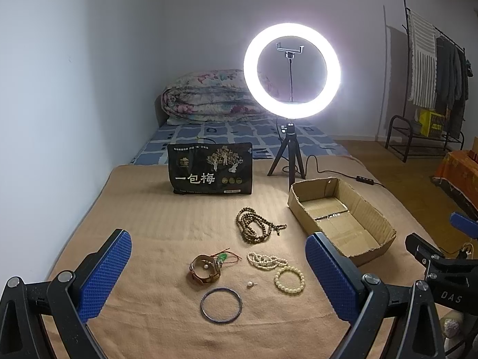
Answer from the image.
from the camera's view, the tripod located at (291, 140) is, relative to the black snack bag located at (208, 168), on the right.
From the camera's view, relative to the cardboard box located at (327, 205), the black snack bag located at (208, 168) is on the left.
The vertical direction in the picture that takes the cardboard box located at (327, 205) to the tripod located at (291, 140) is up.
